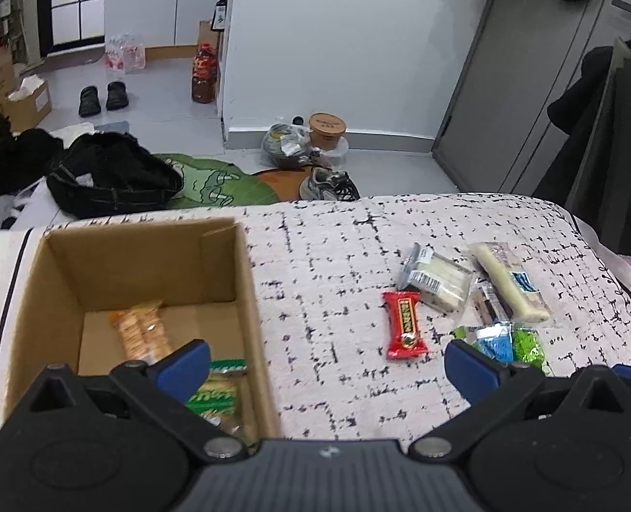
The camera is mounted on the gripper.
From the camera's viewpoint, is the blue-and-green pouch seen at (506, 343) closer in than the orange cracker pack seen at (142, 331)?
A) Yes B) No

B

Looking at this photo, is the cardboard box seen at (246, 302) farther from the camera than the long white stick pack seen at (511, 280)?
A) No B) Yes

A

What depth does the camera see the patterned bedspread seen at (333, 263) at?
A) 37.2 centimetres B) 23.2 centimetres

A

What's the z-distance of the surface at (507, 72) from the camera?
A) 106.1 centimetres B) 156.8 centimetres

A

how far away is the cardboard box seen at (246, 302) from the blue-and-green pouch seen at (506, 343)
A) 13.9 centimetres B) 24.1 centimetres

B

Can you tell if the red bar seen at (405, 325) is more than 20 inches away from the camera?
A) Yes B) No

B

